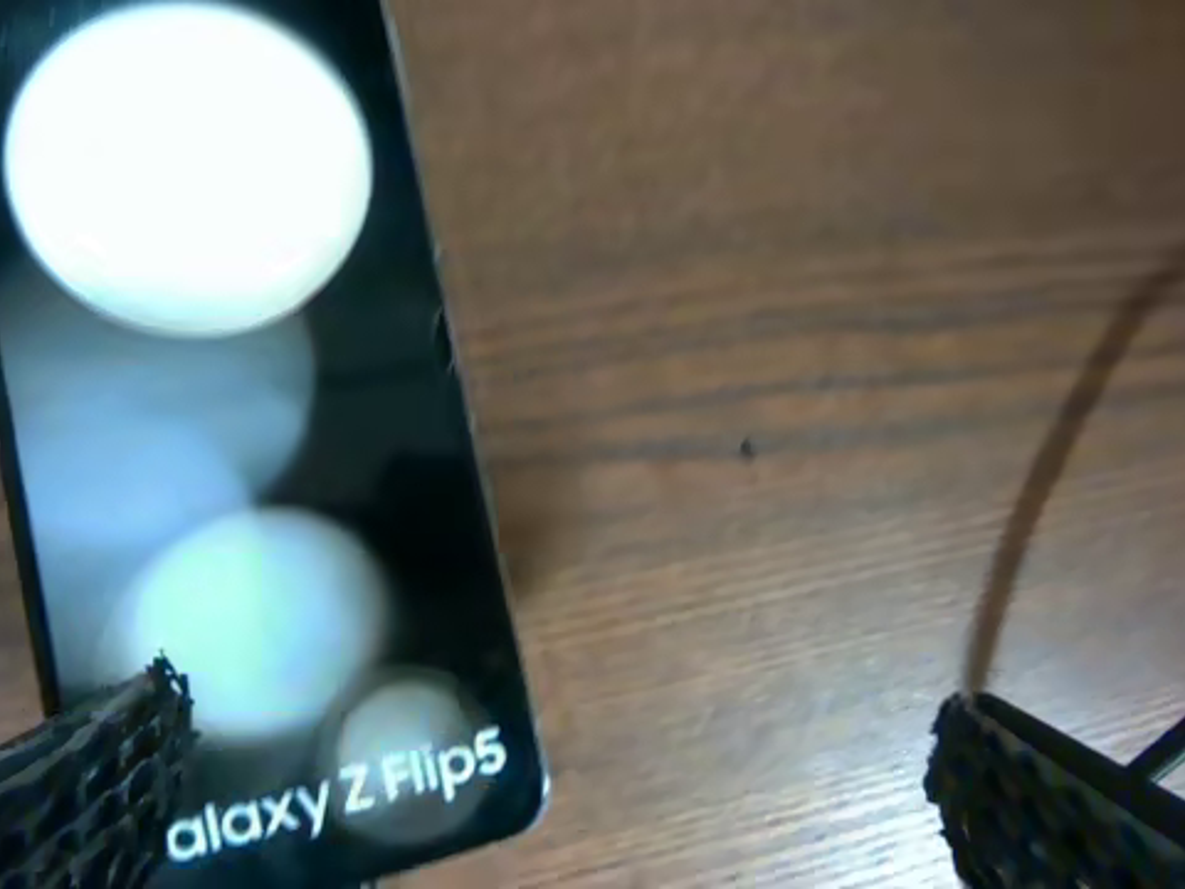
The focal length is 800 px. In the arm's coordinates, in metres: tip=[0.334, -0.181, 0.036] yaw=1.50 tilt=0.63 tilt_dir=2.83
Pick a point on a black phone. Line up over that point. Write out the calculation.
Black phone: at (211, 423)
Where the gripper would land: (533, 685)
Offset right in the image ~ -0.052 m
Offset up in the image ~ 0.041 m
Image right, in the arm's axes = (cos(yaw), sin(yaw)) = (cos(1.50), sin(1.50)) = (0.071, 0.997)
Image up, in the arm's axes = (-sin(yaw), cos(yaw)) = (-0.997, 0.071)
Move = offset right * image right + offset up * image up = -0.052 * (0.071, 0.997) + 0.041 * (-0.997, 0.071) = (-0.045, -0.049) m
Goal = tip + move = (0.334, -0.181) + (-0.045, -0.049) = (0.289, -0.230) m
Distance to move = sqrt((-0.045)**2 + (-0.049)**2) = 0.067 m
Lined up before the move (within 0.02 m)? 0.067 >= 0.02, so no
